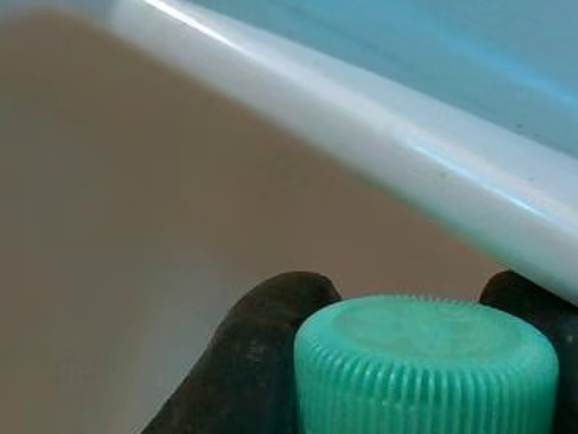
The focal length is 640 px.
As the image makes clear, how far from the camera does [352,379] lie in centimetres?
6.2

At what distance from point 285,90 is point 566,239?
0.112 feet

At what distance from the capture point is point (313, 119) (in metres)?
0.070

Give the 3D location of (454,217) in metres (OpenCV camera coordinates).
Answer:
(0.018, 0.000, 0.069)

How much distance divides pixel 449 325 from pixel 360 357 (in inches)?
0.50

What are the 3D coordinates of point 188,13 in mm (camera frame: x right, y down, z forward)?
(-11, -22, 73)

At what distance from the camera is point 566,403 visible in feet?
0.203

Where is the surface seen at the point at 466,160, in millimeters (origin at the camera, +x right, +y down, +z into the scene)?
(19, -6, 67)

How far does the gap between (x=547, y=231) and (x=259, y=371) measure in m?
0.034

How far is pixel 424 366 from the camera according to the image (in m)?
0.061

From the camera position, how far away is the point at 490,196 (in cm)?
6.6

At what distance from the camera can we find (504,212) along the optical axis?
0.066 metres

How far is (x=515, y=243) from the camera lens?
0.067m

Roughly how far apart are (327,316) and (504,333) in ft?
0.066

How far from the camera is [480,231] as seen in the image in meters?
0.068

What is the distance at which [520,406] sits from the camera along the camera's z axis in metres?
0.060

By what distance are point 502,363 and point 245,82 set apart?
0.133ft
